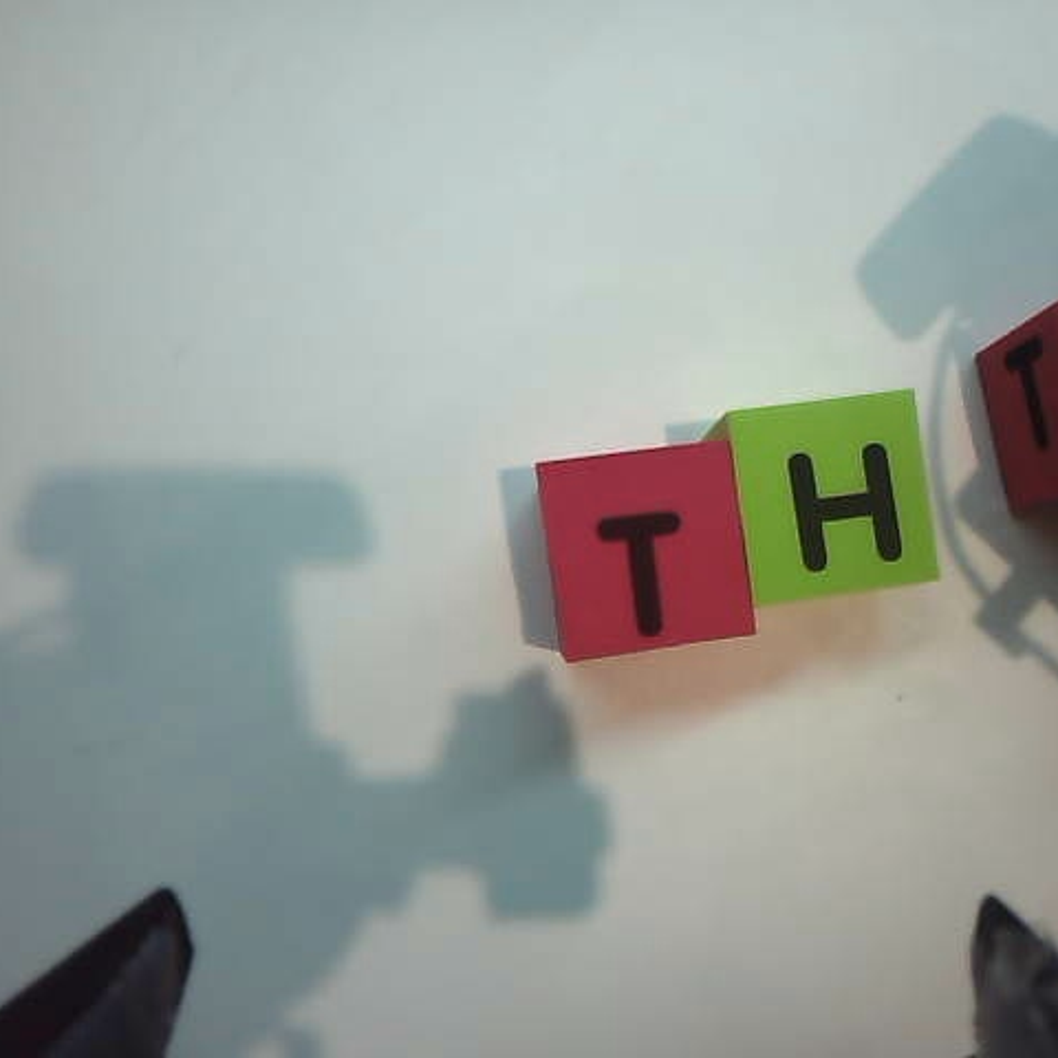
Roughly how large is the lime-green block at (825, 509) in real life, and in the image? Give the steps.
True size ≈ 4.9 cm
Edge pixels: (811, 403), (836, 591)
Apparent size = √((836 - 811)² + (591 - 403)²) = 190 px
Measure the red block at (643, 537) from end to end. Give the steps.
True size ≈ 4.9 cm
Edge pixels: (632, 452), (659, 646)
Apparent size = √((659 - 632)² + (646 - 452)²) = 196 px
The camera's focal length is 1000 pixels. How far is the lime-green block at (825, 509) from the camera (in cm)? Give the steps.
Depth = focal length · true size / apparent size = 1000 · 4.9 / 190 = 25.8 cm
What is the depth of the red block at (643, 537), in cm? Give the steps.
Depth = focal length · true size / apparent size = 1000 · 4.9 / 196 = 25.0 cm
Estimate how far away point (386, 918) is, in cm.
28.6
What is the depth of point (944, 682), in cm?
30.9
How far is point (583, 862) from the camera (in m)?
0.293
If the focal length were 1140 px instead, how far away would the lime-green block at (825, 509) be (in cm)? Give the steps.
Depth = focal length · true size / apparent size = 1140 · 4.9 / 190 = 29.4 cm
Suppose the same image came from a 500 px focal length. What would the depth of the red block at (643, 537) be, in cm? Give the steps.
Depth = focal length · true size / apparent size = 500 · 4.9 / 196 = 12.5 cm
